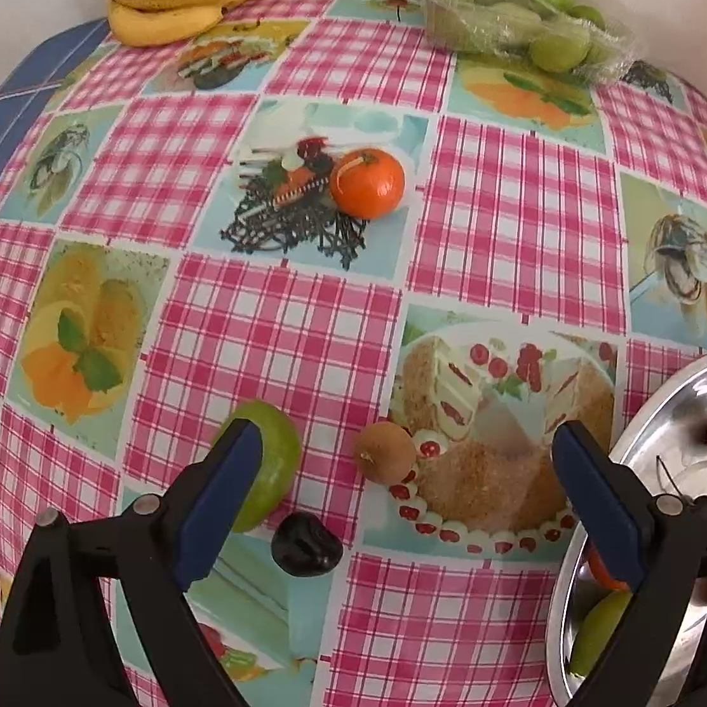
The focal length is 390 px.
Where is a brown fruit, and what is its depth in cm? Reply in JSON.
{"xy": [383, 451], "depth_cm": 14.4}
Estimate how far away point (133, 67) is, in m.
0.244
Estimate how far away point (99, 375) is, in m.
0.162
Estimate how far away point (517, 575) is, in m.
0.148
